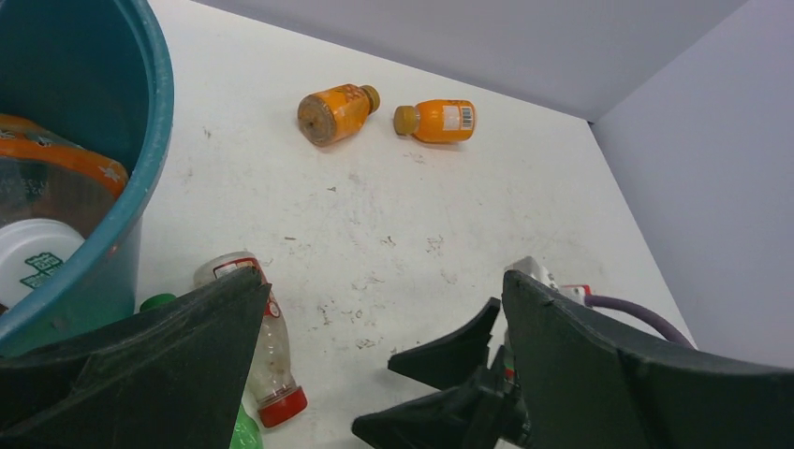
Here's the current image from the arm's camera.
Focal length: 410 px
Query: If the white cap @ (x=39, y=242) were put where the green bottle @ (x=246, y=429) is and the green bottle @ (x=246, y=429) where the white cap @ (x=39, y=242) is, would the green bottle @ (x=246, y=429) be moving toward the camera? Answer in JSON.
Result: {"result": "yes"}
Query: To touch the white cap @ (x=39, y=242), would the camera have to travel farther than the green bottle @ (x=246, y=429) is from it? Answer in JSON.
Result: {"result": "no"}
